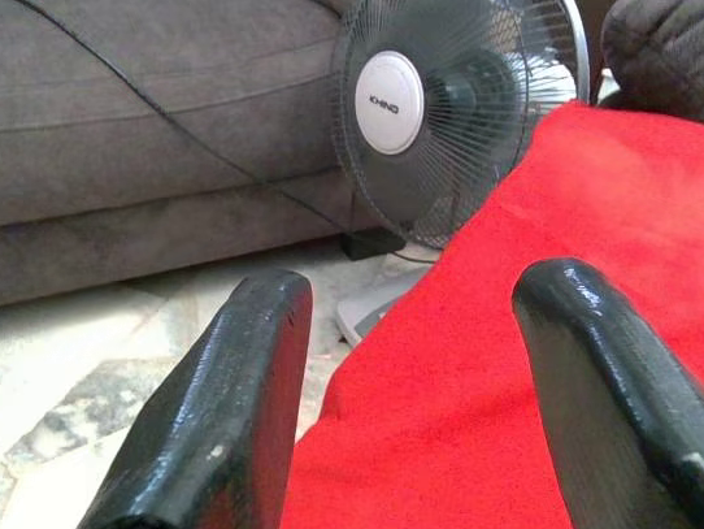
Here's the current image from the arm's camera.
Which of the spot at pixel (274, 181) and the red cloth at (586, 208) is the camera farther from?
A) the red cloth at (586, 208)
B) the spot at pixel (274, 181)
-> B
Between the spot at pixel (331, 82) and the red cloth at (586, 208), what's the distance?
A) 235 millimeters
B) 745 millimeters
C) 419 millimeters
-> C
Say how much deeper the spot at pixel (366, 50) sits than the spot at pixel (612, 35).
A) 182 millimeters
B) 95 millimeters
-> A
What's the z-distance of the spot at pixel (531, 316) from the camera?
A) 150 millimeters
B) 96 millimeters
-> B
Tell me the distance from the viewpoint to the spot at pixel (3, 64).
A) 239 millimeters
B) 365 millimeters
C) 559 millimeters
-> C
